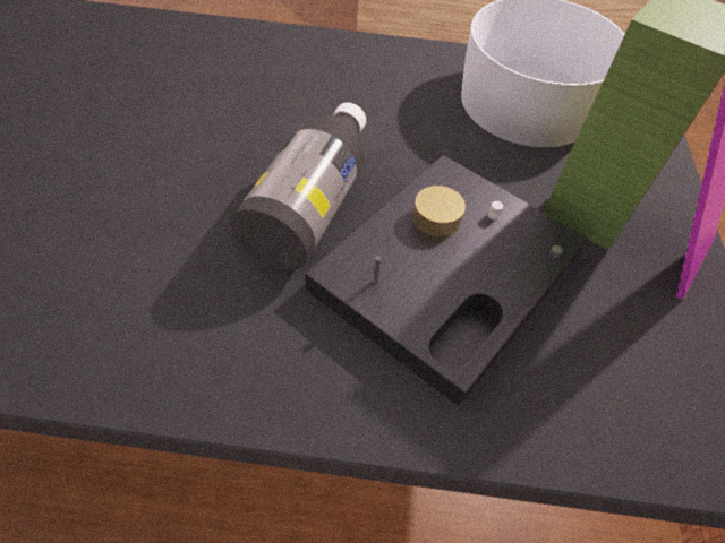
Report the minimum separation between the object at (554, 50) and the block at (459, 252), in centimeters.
~8.3 cm

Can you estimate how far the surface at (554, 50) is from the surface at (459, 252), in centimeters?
~33.0 cm

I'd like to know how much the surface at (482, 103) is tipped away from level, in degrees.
~85°

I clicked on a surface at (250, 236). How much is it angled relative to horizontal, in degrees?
~90°

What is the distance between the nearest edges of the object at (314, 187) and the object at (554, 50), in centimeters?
~12.2 cm

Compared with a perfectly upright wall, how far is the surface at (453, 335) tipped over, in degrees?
~90°

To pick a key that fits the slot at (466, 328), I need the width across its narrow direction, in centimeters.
~3.1 cm

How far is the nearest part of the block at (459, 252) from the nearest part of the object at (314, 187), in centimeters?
~0.6 cm

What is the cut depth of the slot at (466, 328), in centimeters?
~2.2 cm

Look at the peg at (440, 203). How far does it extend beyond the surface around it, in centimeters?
~1.8 cm

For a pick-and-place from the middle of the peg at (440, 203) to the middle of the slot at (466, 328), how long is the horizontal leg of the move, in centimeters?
~10.8 cm

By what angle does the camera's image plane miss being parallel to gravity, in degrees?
~53°

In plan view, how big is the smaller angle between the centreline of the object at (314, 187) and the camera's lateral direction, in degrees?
~68°

